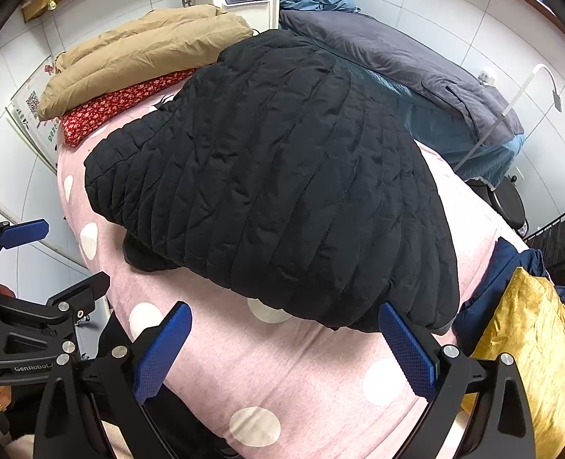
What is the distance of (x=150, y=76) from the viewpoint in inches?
18.33

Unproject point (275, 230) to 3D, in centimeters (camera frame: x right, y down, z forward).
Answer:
(-0.4, 0.1, 15.2)

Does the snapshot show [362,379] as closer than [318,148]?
No

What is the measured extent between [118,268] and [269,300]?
28.7cm

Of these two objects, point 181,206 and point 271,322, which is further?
point 271,322

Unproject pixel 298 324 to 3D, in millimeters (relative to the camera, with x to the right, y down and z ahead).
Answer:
(21, 124, 287)

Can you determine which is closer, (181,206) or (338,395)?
(181,206)

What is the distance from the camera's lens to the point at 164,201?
0.182m

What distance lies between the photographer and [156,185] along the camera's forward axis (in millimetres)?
185

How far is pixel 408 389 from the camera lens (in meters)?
0.238

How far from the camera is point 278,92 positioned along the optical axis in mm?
146

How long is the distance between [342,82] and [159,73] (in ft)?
1.921

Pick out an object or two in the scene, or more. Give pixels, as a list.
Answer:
- yellow cloth (528, 346)

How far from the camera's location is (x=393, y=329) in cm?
9.6

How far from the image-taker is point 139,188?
19.1 centimetres

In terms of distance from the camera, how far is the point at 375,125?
184mm

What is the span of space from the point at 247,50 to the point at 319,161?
4.53 inches

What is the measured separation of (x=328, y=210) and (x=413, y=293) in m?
0.085
